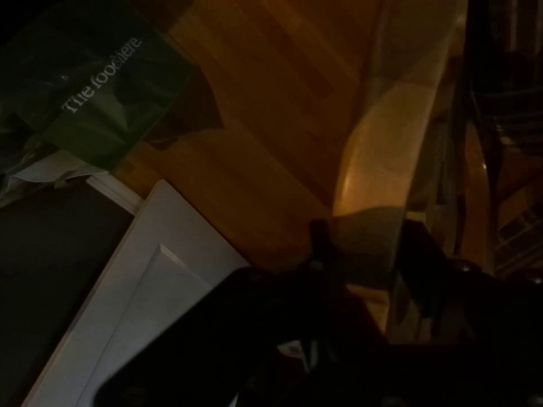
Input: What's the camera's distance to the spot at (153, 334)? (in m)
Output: 1.24
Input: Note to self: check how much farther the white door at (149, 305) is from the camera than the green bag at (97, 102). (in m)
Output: 0.38
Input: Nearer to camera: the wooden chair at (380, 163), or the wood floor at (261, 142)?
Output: wooden chair
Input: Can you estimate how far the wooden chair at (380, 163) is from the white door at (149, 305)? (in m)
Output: 1.23
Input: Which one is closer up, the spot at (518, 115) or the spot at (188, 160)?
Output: spot at (518, 115)
